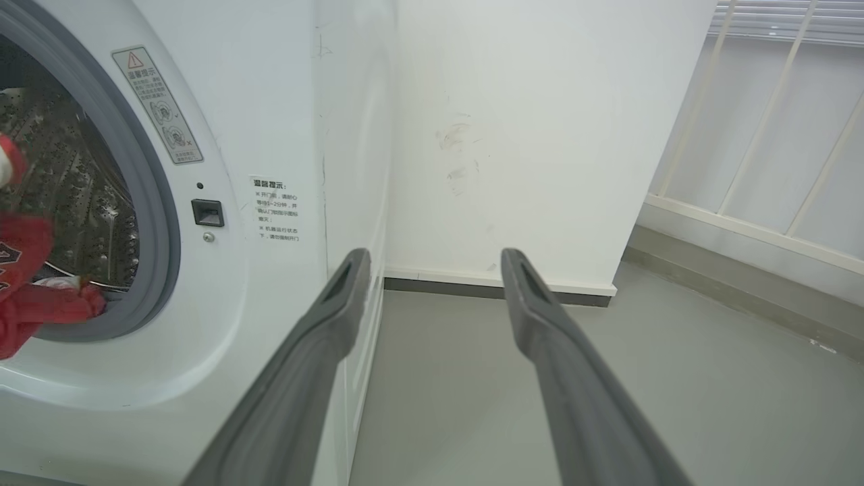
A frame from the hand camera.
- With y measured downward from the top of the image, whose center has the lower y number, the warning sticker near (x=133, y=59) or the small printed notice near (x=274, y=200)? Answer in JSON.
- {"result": "the warning sticker"}
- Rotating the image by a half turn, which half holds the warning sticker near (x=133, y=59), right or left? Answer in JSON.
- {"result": "right"}
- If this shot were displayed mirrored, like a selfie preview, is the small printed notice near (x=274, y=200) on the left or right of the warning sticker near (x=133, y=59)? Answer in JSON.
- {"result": "left"}
